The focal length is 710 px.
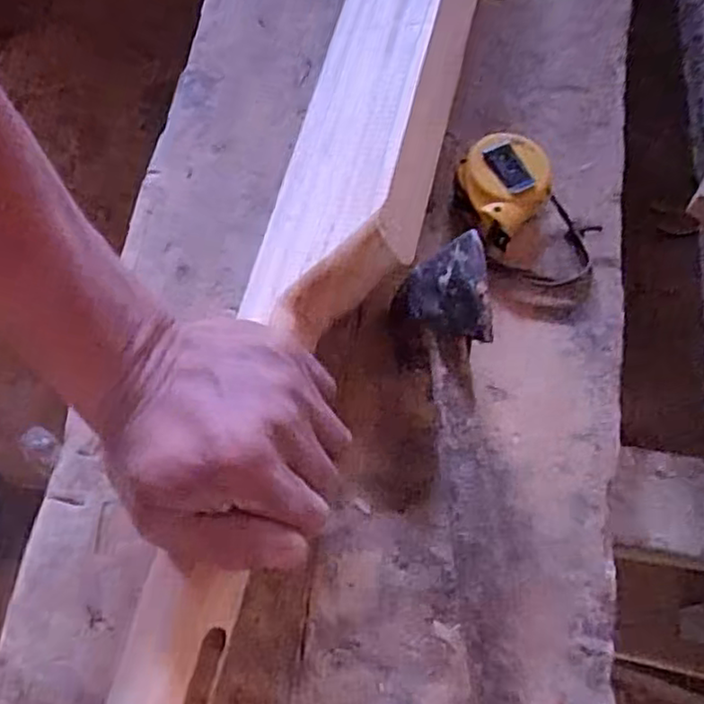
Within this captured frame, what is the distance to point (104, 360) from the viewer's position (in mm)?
298

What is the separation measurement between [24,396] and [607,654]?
101.5 cm

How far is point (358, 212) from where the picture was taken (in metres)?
0.369

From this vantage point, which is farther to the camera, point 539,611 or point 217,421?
point 539,611

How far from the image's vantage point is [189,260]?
43.6 centimetres

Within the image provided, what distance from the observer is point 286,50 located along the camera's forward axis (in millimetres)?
510

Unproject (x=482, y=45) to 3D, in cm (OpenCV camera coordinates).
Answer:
(9.2, -21.5, 49.9)

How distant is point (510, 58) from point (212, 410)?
35.1 cm

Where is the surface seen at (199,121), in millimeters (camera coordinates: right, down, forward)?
(-104, -158, 487)

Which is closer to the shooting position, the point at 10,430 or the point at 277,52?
the point at 277,52

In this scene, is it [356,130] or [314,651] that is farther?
[356,130]

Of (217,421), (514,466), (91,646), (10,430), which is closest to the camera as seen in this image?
(217,421)

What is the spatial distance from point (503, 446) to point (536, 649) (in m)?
0.104

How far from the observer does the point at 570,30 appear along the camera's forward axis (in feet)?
1.662

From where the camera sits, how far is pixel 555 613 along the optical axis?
1.165ft

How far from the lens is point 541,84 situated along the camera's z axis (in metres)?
0.492

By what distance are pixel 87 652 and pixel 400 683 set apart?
0.153 meters

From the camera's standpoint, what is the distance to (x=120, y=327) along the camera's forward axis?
0.300 metres

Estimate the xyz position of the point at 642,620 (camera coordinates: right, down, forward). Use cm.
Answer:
(39.7, 36.8, 97.1)

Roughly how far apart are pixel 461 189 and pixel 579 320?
4.18 inches

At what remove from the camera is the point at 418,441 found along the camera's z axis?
0.394 metres

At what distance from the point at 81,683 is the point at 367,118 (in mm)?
334

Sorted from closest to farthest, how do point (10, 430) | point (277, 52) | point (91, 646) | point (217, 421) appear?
1. point (217, 421)
2. point (91, 646)
3. point (277, 52)
4. point (10, 430)
